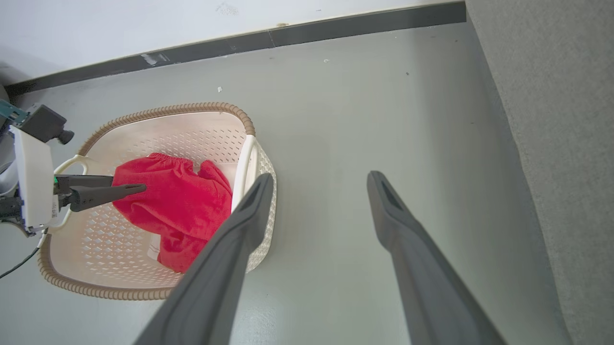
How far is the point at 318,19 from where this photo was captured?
0.477 m

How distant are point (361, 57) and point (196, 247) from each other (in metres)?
0.455

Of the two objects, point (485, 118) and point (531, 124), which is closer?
point (531, 124)

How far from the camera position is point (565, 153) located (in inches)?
6.75

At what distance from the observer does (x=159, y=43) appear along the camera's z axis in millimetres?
558

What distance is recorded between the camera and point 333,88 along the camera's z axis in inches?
18.10

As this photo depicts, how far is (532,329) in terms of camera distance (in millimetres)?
259

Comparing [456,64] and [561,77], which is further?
[456,64]

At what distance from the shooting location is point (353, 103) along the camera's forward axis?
0.437m

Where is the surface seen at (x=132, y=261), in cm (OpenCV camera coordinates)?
(-27.0, 14.1, 35.5)

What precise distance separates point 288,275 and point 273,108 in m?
0.312

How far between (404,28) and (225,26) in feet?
1.246

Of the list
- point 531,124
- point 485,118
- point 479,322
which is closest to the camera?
point 479,322

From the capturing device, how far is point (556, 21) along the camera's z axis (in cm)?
16.8

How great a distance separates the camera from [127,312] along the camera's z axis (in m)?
0.373

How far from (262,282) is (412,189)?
0.867ft

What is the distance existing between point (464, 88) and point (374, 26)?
8.67 inches

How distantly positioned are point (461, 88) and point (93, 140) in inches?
23.24

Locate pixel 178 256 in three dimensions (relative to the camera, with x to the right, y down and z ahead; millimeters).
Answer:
(-183, 122, 331)

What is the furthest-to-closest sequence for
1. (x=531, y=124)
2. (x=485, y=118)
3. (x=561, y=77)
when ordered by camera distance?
(x=485, y=118) > (x=531, y=124) > (x=561, y=77)

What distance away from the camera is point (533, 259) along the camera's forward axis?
0.285 metres

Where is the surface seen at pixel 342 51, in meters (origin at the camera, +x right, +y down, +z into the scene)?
(0.076, -0.253, 0.494)

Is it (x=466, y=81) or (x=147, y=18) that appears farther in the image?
(x=147, y=18)
